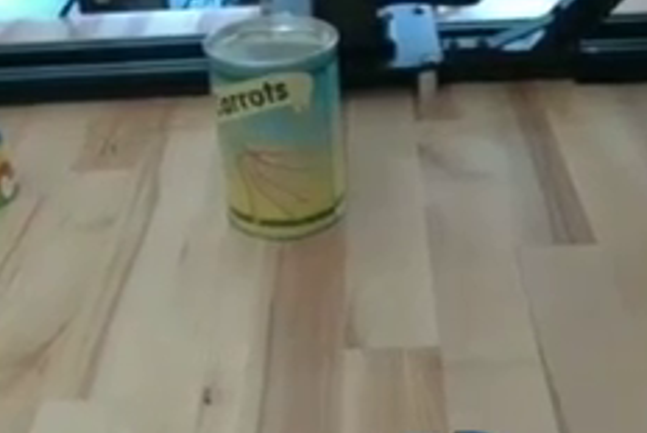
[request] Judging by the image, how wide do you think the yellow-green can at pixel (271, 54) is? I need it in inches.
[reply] The physical width of the yellow-green can at pixel (271, 54) comes out to 2.5 inches.
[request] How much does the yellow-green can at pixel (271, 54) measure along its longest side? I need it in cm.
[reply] Tip to tip, the yellow-green can at pixel (271, 54) measures about 11.4 centimetres.
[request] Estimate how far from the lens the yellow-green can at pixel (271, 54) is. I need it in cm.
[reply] The yellow-green can at pixel (271, 54) is at a depth of 44.2 centimetres.
